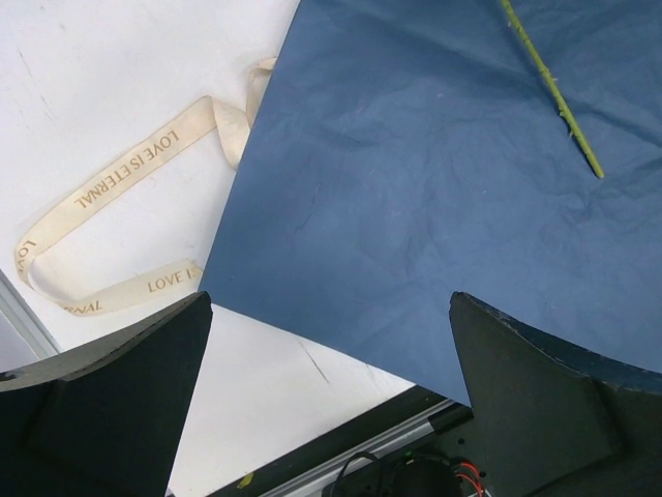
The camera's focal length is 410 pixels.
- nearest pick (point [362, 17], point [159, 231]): point [362, 17]
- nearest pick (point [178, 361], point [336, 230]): point [178, 361]
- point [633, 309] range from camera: 13.3 inches
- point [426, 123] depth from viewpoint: 12.6 inches
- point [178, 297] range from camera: 14.4 inches
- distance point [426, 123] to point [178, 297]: 10.3 inches
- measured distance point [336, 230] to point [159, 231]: 6.2 inches
